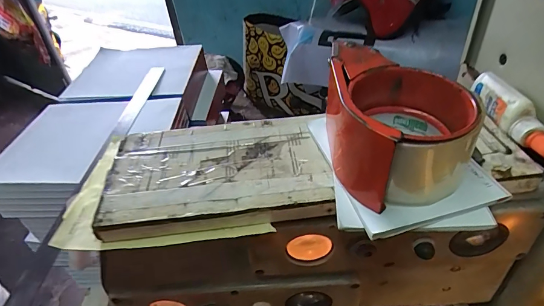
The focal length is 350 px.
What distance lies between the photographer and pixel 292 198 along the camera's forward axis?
0.242 meters

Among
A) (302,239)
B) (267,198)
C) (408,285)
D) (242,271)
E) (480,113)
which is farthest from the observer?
(408,285)

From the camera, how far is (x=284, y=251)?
289 mm

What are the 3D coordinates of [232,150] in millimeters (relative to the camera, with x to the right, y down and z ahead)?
(-32, -2, 288)

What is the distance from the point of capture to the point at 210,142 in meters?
0.299

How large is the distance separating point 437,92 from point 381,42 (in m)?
0.619

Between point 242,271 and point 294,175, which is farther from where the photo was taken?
point 242,271

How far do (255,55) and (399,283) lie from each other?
1.014 m

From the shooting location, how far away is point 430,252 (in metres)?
0.277

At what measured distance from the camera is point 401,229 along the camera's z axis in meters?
0.214

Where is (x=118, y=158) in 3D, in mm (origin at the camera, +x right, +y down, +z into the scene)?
(-125, 5, 287)

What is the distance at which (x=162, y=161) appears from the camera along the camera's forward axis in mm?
284

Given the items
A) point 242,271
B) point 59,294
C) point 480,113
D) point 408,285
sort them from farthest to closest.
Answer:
point 59,294 > point 408,285 > point 242,271 > point 480,113

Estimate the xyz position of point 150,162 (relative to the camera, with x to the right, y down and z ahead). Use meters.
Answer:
(-0.098, 0.008, 0.283)

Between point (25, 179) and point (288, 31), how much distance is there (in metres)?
0.796

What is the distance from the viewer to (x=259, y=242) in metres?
0.280

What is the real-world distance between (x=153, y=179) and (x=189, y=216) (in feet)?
0.162

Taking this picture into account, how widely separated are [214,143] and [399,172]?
0.498ft

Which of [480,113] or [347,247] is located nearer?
[480,113]

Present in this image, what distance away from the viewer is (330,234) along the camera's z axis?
0.896 feet

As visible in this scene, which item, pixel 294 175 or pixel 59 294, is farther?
pixel 59 294

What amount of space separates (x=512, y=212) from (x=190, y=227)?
0.237 meters

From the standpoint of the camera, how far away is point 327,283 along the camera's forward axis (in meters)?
0.318
